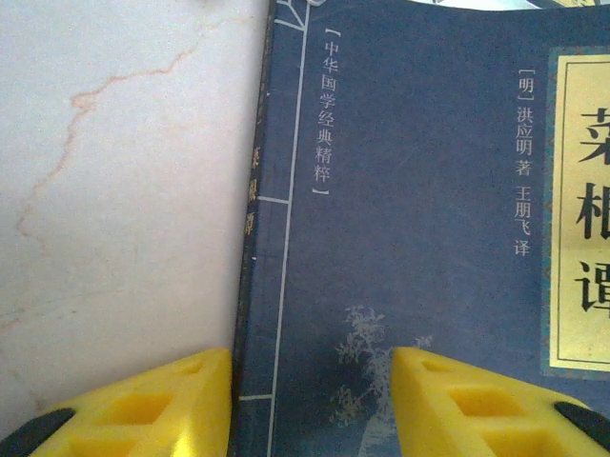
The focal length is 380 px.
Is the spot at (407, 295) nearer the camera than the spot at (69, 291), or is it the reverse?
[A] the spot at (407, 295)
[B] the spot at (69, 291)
B
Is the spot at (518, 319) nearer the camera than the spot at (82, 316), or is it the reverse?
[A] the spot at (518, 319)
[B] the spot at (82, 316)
B
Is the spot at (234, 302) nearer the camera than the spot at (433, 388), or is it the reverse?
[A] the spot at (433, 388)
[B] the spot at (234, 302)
A
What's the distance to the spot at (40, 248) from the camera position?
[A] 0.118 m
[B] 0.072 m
B
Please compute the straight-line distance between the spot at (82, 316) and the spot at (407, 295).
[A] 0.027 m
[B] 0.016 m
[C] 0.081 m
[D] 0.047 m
C
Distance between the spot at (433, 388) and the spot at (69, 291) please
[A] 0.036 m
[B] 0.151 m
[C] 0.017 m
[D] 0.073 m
D
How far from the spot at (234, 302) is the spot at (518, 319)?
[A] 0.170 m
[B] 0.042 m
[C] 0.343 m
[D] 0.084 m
D
